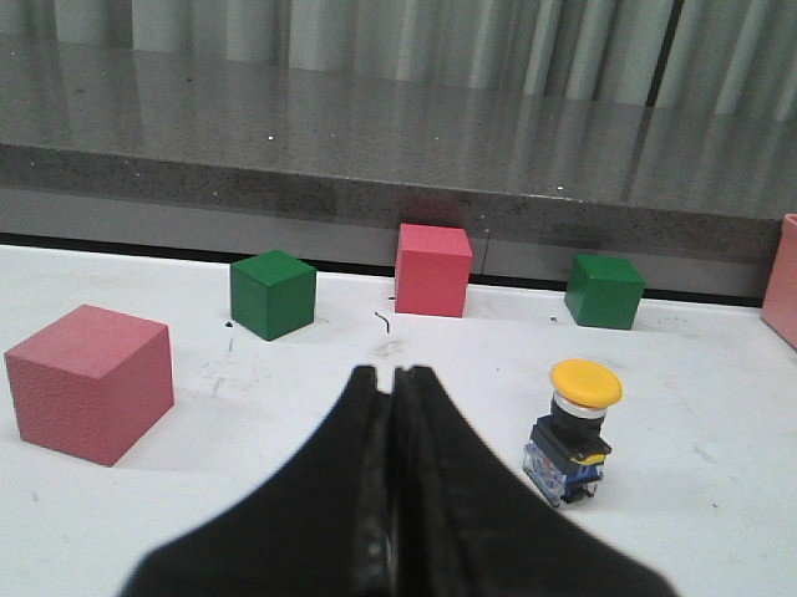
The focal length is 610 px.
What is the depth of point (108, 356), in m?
0.33
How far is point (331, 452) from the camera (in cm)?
8.5
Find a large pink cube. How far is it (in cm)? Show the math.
Pixel: (90, 378)
Edges: (70, 453), (106, 310)
Apparent size = sqrt((106 - 70)^2 + (453 - 310)^2) = 147 px
True size: about 8.2 cm
Distance = focal length * true size / apparent size = 610 * 8.2 / 147 = 34.0 cm
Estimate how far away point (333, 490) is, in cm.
7.3
